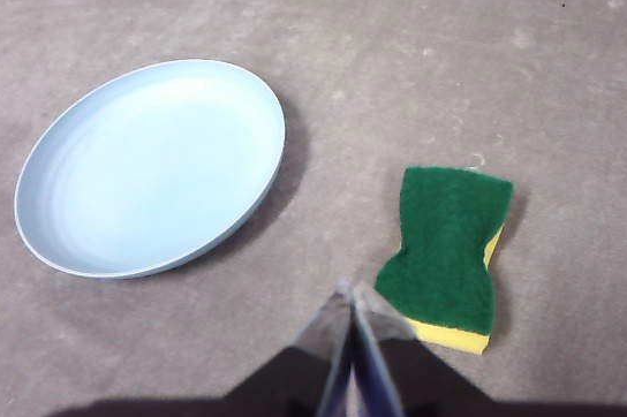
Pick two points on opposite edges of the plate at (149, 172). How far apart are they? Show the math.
Real size ≈ 19.5 cm
Edges: (21, 235), (279, 106)
Size in pixels = √((279 - 21)² + (235 - 106)²) = 288 px
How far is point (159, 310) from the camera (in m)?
0.335
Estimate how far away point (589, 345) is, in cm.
28.4
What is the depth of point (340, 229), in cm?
35.0
